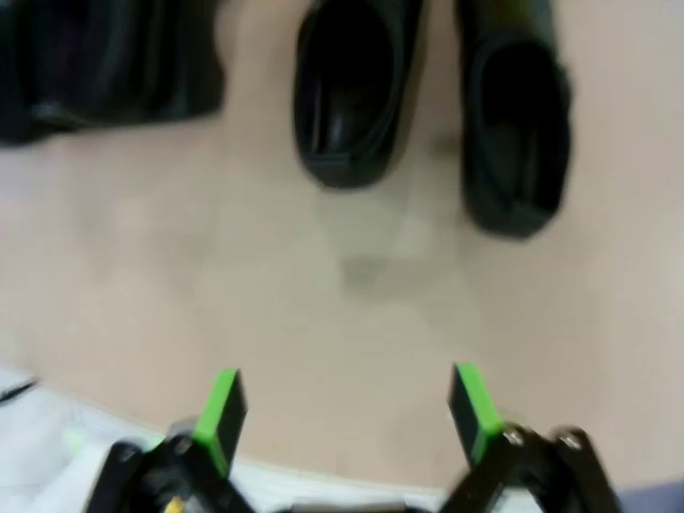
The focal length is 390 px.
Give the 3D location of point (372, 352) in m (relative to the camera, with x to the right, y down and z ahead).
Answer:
(0.028, 0.077, 0.335)

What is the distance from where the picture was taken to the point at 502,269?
0.990 ft

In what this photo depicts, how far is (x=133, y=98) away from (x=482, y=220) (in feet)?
0.883

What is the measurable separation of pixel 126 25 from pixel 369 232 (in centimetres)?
24.4

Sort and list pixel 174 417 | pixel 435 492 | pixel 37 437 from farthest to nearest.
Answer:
1. pixel 37 437
2. pixel 174 417
3. pixel 435 492

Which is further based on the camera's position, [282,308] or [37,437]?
[37,437]

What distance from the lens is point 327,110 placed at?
0.227m

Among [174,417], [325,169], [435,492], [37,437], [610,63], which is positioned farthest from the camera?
[37,437]

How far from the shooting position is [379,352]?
33.4 centimetres

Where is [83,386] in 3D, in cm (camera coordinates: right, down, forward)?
(-34.1, 16.1, 41.8)

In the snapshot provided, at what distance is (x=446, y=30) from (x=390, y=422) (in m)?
0.353

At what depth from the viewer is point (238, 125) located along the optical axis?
1.048ft

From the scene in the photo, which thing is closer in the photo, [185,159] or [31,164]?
[185,159]

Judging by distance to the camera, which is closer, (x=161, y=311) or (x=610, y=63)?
(x=610, y=63)

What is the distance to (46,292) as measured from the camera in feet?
1.322

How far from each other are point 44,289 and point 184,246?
0.821 ft

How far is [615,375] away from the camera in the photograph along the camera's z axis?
298 millimetres

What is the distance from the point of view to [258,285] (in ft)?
1.124

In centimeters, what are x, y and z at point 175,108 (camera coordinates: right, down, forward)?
(-12.7, -12.0, 26.3)

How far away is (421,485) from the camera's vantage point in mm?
353

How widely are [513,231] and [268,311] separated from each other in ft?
0.718

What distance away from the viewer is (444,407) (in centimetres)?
33.3

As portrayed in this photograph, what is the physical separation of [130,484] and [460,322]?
0.286 metres
